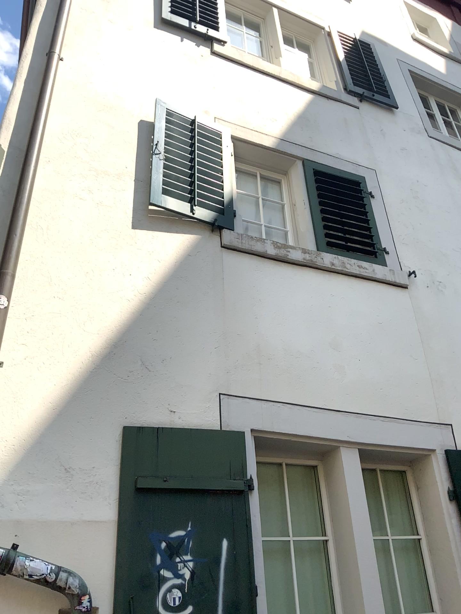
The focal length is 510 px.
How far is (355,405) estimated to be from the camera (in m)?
3.77

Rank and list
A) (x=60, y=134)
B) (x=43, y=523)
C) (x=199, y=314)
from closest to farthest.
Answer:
(x=43, y=523), (x=199, y=314), (x=60, y=134)

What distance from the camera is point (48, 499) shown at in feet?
8.67

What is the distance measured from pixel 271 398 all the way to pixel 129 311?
44.0 inches

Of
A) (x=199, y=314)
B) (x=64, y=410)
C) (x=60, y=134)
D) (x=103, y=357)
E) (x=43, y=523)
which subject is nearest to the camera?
(x=43, y=523)

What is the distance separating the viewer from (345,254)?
4.77m

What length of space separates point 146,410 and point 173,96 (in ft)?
9.93

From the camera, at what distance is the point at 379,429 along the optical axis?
3754mm

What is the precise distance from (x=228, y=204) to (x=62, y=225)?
167 centimetres

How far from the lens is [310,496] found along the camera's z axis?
367 cm

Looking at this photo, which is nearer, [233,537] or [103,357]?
[233,537]

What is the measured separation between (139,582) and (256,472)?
1.16 metres

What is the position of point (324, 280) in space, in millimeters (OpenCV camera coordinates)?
(772, -207, 4277)

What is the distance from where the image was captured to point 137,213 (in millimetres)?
3795

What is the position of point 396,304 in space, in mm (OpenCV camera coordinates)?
(1443, -7, 4500)

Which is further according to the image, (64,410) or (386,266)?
(386,266)

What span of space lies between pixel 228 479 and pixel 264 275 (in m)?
1.62

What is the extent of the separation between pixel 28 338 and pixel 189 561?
155 centimetres

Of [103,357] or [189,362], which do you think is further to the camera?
[189,362]

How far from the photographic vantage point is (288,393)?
357cm

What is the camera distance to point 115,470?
2.84 metres

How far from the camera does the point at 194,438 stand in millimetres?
3082

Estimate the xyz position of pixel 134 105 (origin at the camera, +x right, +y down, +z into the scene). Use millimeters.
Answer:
(-834, -1720, 4414)
